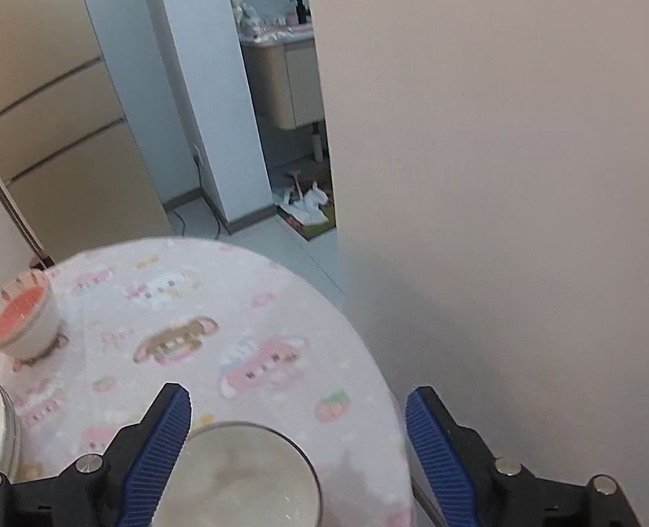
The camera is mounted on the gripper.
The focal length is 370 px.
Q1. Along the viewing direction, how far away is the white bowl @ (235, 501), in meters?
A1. approx. 0.229m

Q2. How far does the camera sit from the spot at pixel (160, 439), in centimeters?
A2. approx. 8.1cm

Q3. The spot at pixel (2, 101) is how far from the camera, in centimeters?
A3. approx. 77.6cm

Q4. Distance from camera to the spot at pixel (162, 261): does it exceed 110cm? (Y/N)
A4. N

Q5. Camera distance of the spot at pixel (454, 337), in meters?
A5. approx. 0.425m

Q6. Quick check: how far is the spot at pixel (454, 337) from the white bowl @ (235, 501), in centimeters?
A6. approx. 31.0cm

